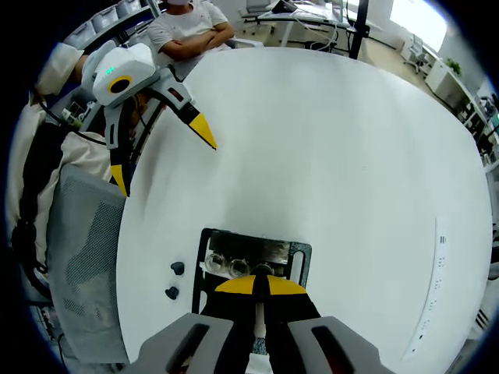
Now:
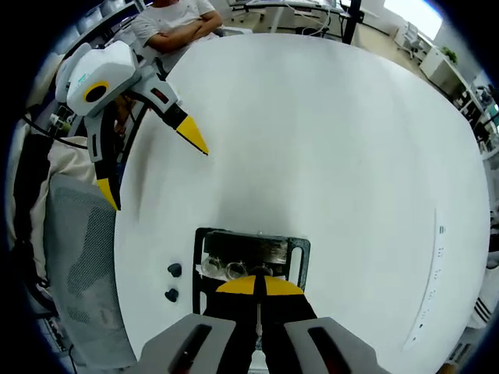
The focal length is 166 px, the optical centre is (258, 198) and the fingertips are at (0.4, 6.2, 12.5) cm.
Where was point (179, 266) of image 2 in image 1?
[182, 265]
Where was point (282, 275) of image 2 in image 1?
[283, 276]
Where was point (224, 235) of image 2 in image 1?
[229, 235]
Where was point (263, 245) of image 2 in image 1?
[266, 245]
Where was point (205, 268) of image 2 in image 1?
[209, 264]
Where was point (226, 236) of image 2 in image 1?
[231, 236]
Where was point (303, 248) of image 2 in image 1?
[305, 252]
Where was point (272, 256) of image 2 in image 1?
[274, 256]
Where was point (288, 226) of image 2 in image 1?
[291, 230]
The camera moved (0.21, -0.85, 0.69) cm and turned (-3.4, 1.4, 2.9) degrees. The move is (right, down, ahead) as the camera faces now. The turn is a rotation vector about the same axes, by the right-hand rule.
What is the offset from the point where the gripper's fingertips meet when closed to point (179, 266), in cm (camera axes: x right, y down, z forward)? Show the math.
Match in image 1: (182, 265)
Lens distortion: too large to triangulate
Estimated depth ≈ 18.7 cm
Right of the camera ≈ -10.3 cm
Down from the camera ≈ 9.0 cm
Offset = (right, down, depth) − fingertips = (-10.3, 9.0, 18.7) − (0.4, 6.2, 12.5) = (-10.7, 2.8, 6.2) cm
Between the fingers? no
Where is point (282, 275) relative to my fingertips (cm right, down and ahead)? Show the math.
Match in image 1: (283, 276)
Lens distortion: small
With the camera's turn undone = (283, 276) rotated by (3.4, -1.4, -2.9) degrees = (282, 263)
Parallax in y = 263 − 275 = -12 px
Pixels from centre = 263 − 198 = 65 px
Depth = (focal length × move down − pixels from centre × move ahead) ÷ parallax = (166 × (-0.85) − 65 × 0.69) ÷ (-12) = (-141.1 − 44.85) ÷ (-12) = -185.95 ÷ (-12) = 15.5 cm
Right of the camera ≈ 2.5 cm
Down from the camera ≈ 7.9 cm
Offset = (right, down, depth) − fingertips = (2.5, 7.9, 15.5) − (0.4, 6.2, 12.5) = (2.1, 1.7, 3.0) cm
Between the fingers? no
